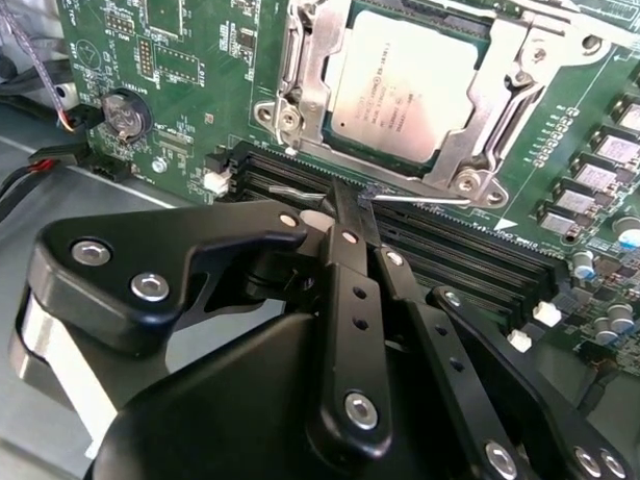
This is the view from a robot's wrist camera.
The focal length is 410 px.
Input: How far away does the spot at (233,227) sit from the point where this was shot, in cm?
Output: Roughly 9.8 cm from the viewpoint.
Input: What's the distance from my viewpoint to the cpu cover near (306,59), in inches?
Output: 5.4 in.
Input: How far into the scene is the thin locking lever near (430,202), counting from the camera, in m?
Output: Maybe 0.161 m.
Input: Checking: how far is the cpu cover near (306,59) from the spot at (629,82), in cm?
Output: It's about 9.7 cm.
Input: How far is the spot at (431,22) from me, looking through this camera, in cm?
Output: 12.0 cm or so.
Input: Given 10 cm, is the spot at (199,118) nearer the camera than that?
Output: no
